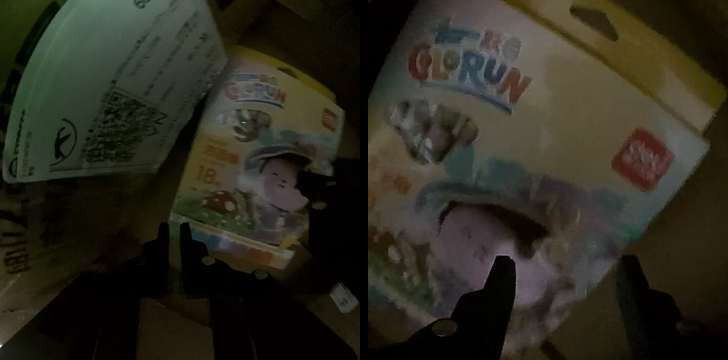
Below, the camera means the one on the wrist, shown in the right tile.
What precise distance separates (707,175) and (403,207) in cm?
14.2

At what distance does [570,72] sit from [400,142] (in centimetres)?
7.1

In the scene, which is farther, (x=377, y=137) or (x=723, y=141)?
(x=723, y=141)

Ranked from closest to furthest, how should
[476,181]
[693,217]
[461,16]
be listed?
[461,16] < [476,181] < [693,217]

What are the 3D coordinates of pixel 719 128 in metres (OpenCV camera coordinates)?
(0.082, -0.025, 0.144)

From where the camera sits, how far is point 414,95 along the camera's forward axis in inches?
4.65

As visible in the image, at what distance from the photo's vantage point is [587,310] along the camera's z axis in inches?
7.28

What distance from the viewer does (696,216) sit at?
0.159m

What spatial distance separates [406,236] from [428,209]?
1.8cm

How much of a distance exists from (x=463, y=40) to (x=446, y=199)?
0.202 feet

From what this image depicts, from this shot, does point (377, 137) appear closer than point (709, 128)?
Yes

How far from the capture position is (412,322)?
0.145 metres

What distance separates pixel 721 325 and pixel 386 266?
0.192 metres

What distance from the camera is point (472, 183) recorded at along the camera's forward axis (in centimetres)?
12.8

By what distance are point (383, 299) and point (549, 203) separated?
97 mm

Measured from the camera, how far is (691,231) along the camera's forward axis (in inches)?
6.38

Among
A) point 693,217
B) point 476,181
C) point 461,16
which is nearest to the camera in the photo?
point 461,16

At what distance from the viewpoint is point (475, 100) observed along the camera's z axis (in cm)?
11.8

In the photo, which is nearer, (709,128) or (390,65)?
(390,65)

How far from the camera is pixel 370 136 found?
0.123 m

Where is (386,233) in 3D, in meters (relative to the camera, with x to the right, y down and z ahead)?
(-0.072, 0.024, 0.135)

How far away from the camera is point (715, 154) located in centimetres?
14.8

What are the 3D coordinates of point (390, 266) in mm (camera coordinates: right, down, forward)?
(-73, 40, 139)
